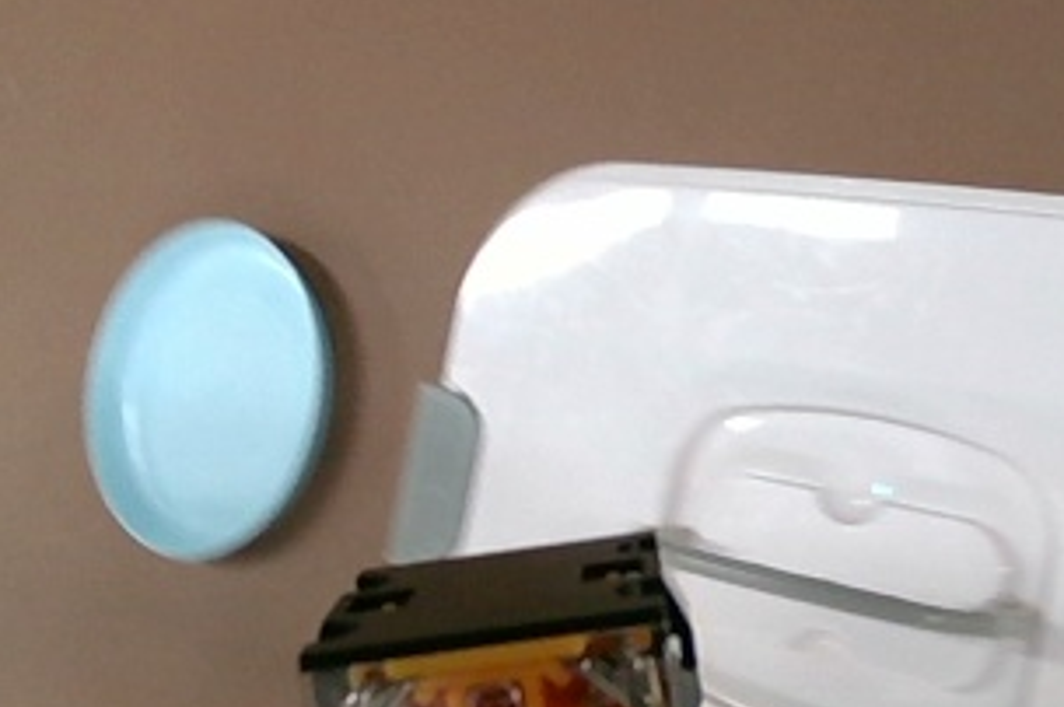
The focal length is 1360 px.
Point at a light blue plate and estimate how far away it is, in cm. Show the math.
Position in the image: (208, 372)
Opposite edges: (208, 222), (208, 558)
Span in the image = 558 - 222 = 336 px
Actual span: about 18.3 cm
Depth = focal length * actual span / span in the image = 1360 * 18.3 / 336 = 74.1 cm
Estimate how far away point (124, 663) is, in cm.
75.9
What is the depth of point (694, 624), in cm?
42.0
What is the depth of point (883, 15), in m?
0.58
